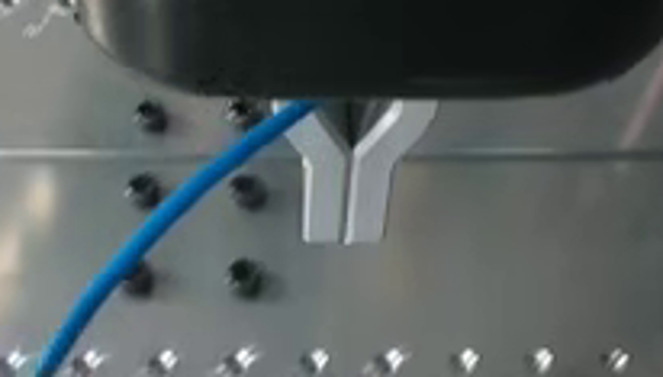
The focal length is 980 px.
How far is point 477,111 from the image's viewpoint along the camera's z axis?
1.042 feet

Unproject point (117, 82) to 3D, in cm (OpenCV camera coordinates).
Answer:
(-7.0, -3.5, 31.5)

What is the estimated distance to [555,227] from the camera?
292mm

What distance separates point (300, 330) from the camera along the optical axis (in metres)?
0.266

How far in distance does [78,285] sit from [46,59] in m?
0.089

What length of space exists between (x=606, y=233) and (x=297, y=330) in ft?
0.317

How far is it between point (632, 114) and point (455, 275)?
0.088 metres

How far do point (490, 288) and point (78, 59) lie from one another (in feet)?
0.499

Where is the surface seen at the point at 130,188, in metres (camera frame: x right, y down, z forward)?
(-0.059, 0.000, 0.285)

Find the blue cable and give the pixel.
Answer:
(130, 249)

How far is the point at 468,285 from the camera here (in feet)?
0.912

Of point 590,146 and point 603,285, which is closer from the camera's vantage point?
point 603,285

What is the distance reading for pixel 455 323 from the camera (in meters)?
0.270

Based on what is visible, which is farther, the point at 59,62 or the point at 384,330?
the point at 59,62

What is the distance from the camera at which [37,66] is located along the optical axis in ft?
1.039

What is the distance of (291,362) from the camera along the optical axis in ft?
0.852

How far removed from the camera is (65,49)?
32.2 cm

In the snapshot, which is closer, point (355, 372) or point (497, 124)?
point (355, 372)
